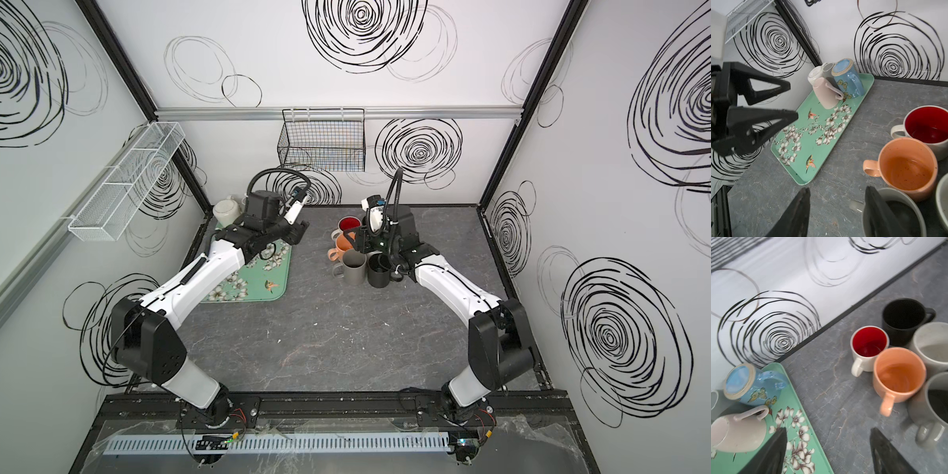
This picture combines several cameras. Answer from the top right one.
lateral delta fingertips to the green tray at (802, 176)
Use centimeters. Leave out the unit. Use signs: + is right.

-11

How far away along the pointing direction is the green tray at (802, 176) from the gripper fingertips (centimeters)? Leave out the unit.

24

